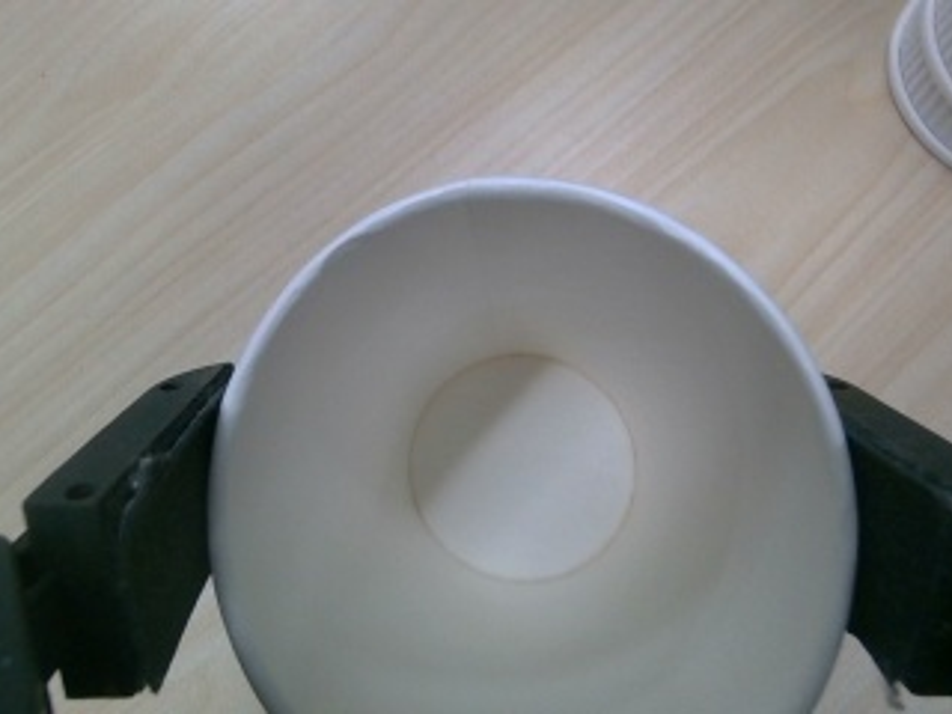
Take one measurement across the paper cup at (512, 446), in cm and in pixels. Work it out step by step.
Physical size ≈ 7.3 cm
Endpoints: (218, 446), (843, 446)
Size in the image = 843 - 218 = 625 px
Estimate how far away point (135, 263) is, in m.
0.194
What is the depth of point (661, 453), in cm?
10.4
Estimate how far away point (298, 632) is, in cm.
8.2
